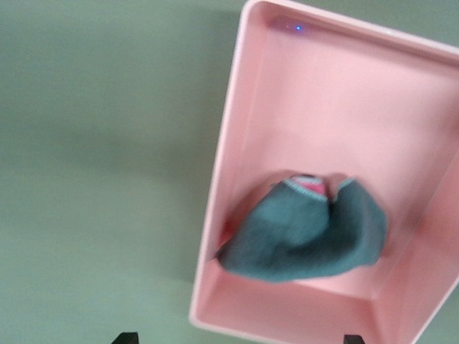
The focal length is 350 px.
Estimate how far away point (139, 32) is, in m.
0.330
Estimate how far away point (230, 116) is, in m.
0.265
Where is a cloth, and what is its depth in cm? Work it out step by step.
Pixel: (306, 236)
Edges: (233, 236), (385, 217)
Size in the image = sqrt((385 - 233)^2 + (236 - 217)^2) = 153 px
Actual size: about 17.5 cm
Depth = focal length * actual size / size in the image = 350 * 17.5 / 153 = 40.0 cm
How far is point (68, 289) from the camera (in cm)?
51.7
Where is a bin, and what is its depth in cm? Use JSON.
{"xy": [400, 107], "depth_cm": 34.3}
